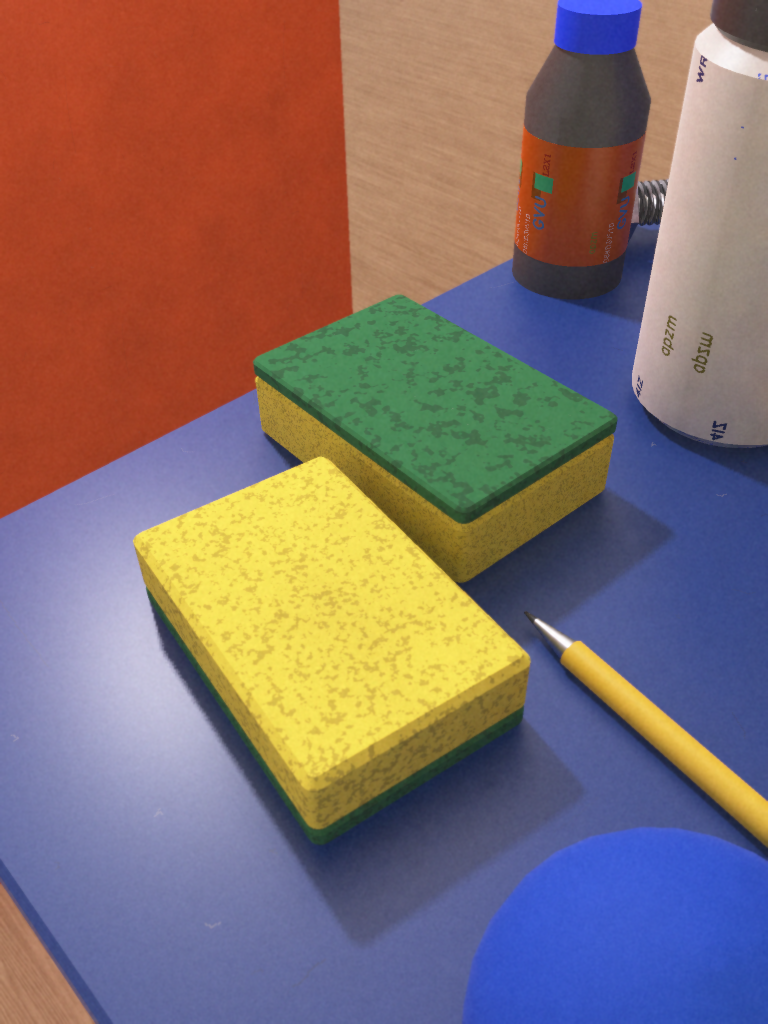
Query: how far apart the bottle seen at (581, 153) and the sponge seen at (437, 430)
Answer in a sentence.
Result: The distance is about 0.145 m.
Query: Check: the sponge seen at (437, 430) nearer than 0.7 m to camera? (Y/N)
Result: Y
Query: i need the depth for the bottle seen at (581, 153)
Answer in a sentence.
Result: The depth is 0.354 m.
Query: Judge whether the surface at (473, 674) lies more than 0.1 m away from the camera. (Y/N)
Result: Y
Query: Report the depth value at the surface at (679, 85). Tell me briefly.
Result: 2.658 m, roughly.
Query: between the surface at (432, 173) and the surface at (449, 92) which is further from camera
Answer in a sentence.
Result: The surface at (449, 92) sits farther back.
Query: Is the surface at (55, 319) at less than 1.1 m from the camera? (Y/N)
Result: Y
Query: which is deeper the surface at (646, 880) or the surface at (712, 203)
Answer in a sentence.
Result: The surface at (712, 203) lies farther out.
